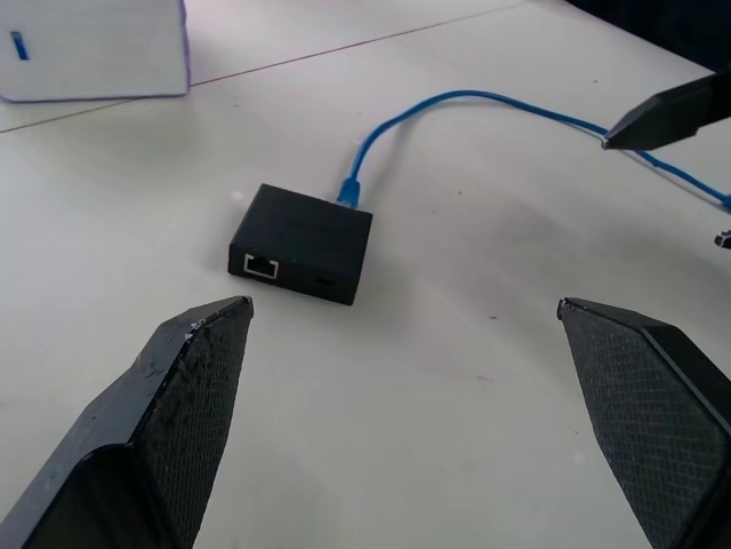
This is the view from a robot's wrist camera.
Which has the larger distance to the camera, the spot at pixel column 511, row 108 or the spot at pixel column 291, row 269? The spot at pixel column 511, row 108
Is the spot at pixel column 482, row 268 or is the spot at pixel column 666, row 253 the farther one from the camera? The spot at pixel column 666, row 253
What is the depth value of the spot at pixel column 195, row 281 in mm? About 185 millimeters
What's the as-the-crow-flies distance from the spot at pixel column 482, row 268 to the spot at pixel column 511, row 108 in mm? About 193 millimeters
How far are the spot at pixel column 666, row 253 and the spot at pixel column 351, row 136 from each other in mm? About 205 millimeters
